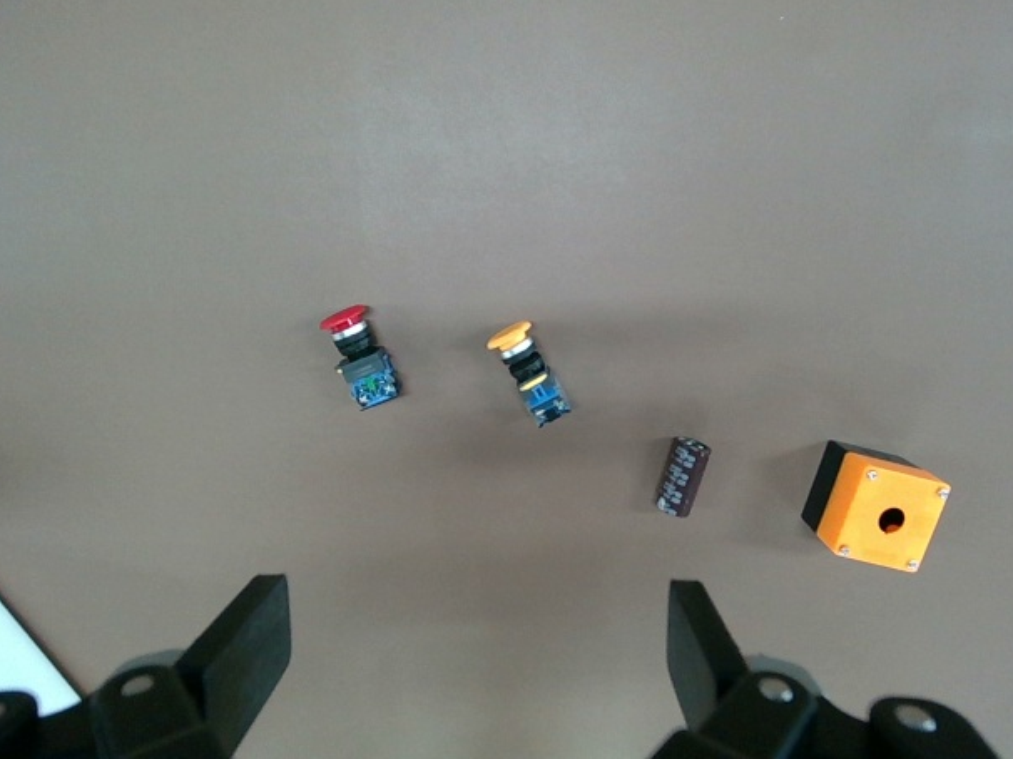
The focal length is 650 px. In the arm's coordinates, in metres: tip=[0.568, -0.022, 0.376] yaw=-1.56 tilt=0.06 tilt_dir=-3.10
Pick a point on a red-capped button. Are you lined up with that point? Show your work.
Red-capped button: pixel (350, 316)
Spot straight below the gripper: (508, 359)
Error right in the image ≈ -0.121 m
Error up in the image ≈ 0.034 m
Image right, in the arm's axes = (cos(yaw), sin(yaw)) = (cos(-1.56), sin(-1.56)) = (0.011, -1.000)
Image up, in the arm's axes = (-sin(yaw), cos(yaw)) = (1.000, 0.011)
Move = error right × image right + error up × image up = -0.121 × (0.011, -1.000) + 0.034 × (1.000, 0.011) = (0.033, 0.121) m
Target = tip + move = (0.568, -0.022) + (0.033, 0.121) = (0.601, 0.099) m
Length of the move = √(0.033² + 0.121²) = 0.125 m
Lined up (within 0.02 m)? 0.125 ≥ 0.02, so no
